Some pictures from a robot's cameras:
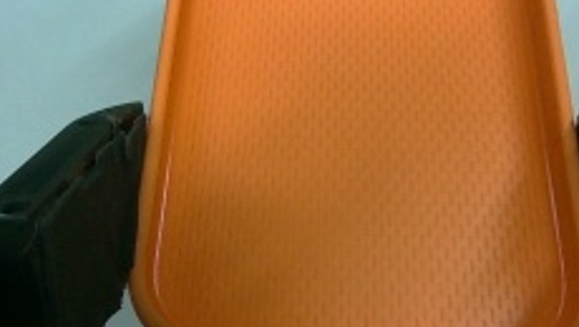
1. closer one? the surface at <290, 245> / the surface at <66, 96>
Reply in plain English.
When the surface at <290, 245> and the surface at <66, 96> are compared by distance to the camera, the closer is the surface at <290, 245>.
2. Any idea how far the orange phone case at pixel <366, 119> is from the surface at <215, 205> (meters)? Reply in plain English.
Taking depth into account, the orange phone case at pixel <366, 119> and the surface at <215, 205> are 0.032 m apart.
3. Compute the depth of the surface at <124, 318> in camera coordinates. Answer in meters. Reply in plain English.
From the lens, the surface at <124, 318> is about 0.183 m away.
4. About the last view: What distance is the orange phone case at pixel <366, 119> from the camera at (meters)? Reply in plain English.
From where the picture was taken, the orange phone case at pixel <366, 119> is about 0.101 m away.
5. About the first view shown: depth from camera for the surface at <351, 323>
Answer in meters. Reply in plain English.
The surface at <351, 323> sits 0.091 m from the camera.
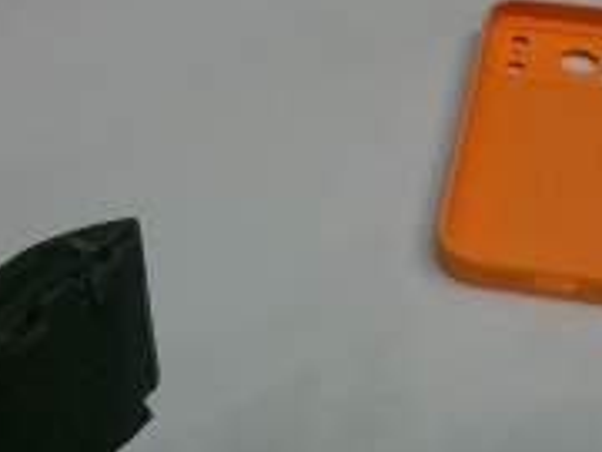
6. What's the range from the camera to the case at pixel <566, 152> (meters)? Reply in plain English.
The case at pixel <566, 152> sits 0.247 m from the camera.
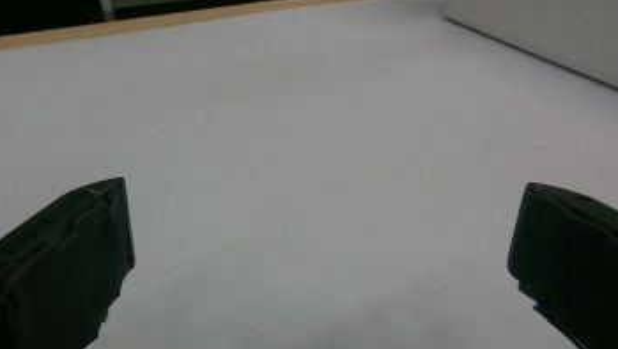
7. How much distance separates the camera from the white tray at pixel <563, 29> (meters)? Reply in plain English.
The estimated depth of the white tray at pixel <563, 29> from the camera is 0.364 m.
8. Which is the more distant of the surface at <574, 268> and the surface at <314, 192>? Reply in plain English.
Comparing how far the surface at <574, 268> and the surface at <314, 192> are from the camera, the farther is the surface at <314, 192>.
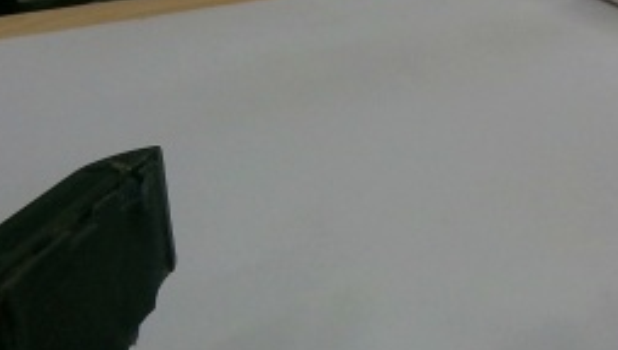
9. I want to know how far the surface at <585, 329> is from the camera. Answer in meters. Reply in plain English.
Looking through the camera, the surface at <585, 329> is about 0.191 m away.
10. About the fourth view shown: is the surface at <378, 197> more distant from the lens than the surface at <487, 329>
Yes.
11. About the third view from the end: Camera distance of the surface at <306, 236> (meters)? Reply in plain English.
The camera's distance to the surface at <306, 236> comes out to 0.233 m.
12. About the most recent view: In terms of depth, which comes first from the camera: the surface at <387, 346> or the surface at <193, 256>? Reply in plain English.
When the surface at <387, 346> and the surface at <193, 256> are compared by distance to the camera, the closer is the surface at <387, 346>.
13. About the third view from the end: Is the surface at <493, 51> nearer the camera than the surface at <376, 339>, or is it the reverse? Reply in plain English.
Depth-wise, of the surface at <493, 51> and the surface at <376, 339>, the nearer is the surface at <376, 339>.
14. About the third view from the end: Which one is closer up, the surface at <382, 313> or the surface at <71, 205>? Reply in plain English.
Of the surface at <382, 313> and the surface at <71, 205>, nearest the camera position is the surface at <382, 313>.
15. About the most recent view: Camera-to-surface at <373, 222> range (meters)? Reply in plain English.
The photo places the surface at <373, 222> at a depth of 0.238 m.
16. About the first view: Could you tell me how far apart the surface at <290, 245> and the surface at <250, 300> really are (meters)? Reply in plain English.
The real-world distance between the surface at <290, 245> and the surface at <250, 300> is approximately 0.011 m.
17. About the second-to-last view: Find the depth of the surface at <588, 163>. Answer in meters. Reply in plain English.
The photo places the surface at <588, 163> at a depth of 0.261 m.
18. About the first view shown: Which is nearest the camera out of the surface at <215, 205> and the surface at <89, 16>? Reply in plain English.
Depth-wise, of the surface at <215, 205> and the surface at <89, 16>, the nearer is the surface at <215, 205>.
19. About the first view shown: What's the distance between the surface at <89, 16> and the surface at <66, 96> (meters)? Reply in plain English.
In the real scene, the surface at <89, 16> and the surface at <66, 96> are separated by 0.043 m, point to point.
